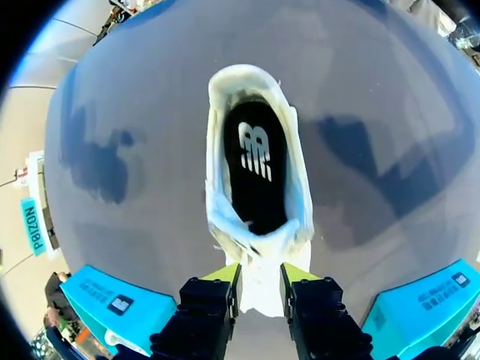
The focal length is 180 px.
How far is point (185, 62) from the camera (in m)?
0.19
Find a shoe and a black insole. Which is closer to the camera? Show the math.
Shoe: pixel (258, 199), depth ≈ 18.8 cm
Black insole: pixel (255, 137), depth ≈ 16.8 cm
Depths: 16.8 < 18.8
Closer: black insole
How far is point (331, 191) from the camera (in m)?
0.22
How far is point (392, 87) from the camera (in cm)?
17.4
